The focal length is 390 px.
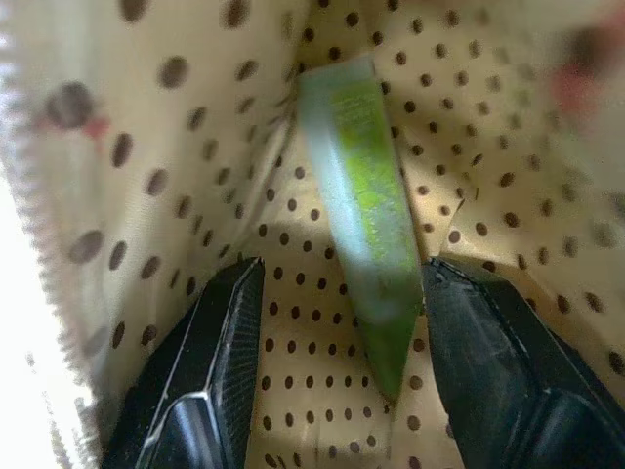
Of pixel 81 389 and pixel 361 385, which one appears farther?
pixel 361 385

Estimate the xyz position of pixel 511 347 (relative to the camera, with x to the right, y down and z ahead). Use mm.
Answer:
(34, 19, 64)

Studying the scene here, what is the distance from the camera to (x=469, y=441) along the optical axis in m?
0.07

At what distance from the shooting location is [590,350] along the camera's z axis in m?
0.07

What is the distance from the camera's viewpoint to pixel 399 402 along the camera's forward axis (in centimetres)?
10.8

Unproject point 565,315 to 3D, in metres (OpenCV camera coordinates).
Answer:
(0.053, 0.017, 0.078)

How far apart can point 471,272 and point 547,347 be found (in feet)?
0.08

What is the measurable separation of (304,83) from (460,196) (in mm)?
52

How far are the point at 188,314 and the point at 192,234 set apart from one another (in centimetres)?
1.5

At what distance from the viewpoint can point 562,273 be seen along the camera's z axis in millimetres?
80

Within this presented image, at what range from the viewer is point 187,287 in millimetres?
74

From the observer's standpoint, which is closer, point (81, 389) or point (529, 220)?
point (81, 389)

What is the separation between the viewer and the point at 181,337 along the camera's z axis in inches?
2.66

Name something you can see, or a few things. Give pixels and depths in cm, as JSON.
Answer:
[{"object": "green marker", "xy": [355, 214], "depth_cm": 10.4}]

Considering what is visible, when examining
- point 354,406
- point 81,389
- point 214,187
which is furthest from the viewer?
point 354,406

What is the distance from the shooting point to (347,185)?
104mm

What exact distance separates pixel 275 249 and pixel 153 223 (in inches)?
2.05

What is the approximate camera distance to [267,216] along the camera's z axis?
110 millimetres
